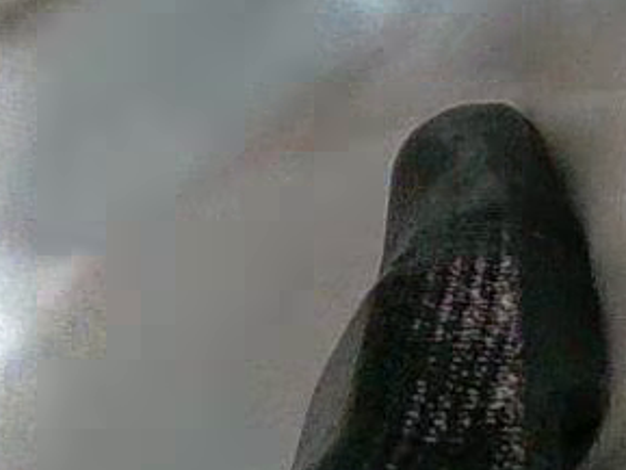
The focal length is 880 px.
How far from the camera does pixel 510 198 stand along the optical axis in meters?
0.06

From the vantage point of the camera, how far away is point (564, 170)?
7.1 centimetres

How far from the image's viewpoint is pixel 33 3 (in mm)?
876

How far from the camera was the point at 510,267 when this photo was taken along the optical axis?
0.192 ft

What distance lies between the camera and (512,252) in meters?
0.06

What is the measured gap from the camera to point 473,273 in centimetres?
5.8

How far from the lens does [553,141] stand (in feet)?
0.25

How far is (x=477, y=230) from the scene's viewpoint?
0.06m

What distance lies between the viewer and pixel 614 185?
0.07 m
